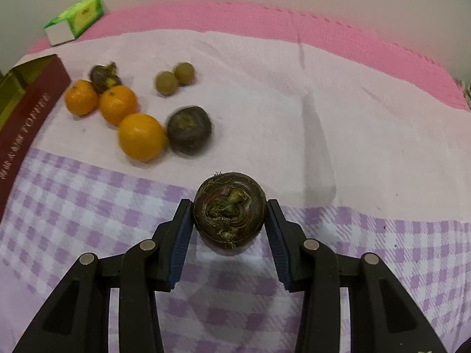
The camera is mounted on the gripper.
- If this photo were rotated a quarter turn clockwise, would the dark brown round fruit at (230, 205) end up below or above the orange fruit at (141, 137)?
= below
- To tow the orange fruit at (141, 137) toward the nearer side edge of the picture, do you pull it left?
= yes
